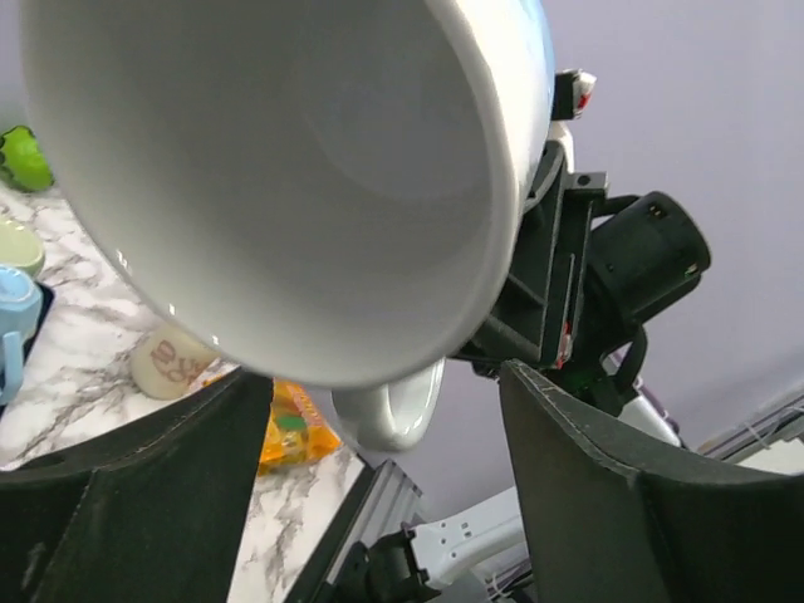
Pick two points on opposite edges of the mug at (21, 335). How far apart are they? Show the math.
Actual size ≈ 11.1 cm
Opposite edges: (21, 271), (21, 387)
Size in the image = 387 - 271 = 116 px
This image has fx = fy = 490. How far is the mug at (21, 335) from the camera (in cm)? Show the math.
Depth = focal length × actual size / size in the image = 490 × 11.1 / 116 = 46.9 cm
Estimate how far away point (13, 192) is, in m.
0.672
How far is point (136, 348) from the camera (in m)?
0.654
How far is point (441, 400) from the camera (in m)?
0.855
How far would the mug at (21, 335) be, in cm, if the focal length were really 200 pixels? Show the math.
Depth = focal length × actual size / size in the image = 200 × 11.1 / 116 = 19.1 cm
